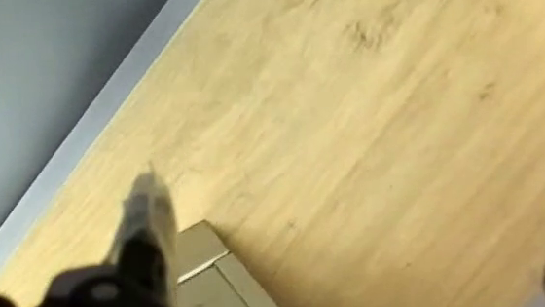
extra camera distance the spot at (257, 197) compared to the spot at (137, 135) (centimeters): 7.8
distance camera to the spot at (400, 201) (centimeters): 61.6
closest to lens, the spot at (446, 47) or the spot at (66, 230): spot at (66, 230)
the spot at (446, 47) distance from the spot at (257, 197) (centimeters): 18.5
